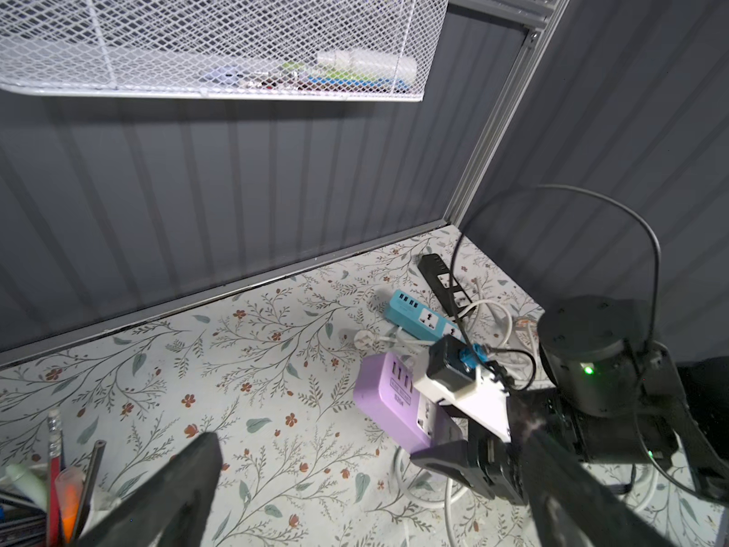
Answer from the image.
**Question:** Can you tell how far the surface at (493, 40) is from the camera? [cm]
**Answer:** Roughly 56.9 centimeters from the viewpoint.

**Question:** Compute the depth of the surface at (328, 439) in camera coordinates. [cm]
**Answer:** The surface at (328, 439) sits about 43.3 centimeters away.

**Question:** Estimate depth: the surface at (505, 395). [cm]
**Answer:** I'd estimate 27.7 centimeters.

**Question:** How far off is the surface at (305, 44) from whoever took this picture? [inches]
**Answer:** Approximately 12.1 inches.

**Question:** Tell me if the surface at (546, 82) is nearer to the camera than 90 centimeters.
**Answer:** Yes

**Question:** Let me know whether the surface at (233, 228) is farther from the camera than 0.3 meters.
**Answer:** Yes

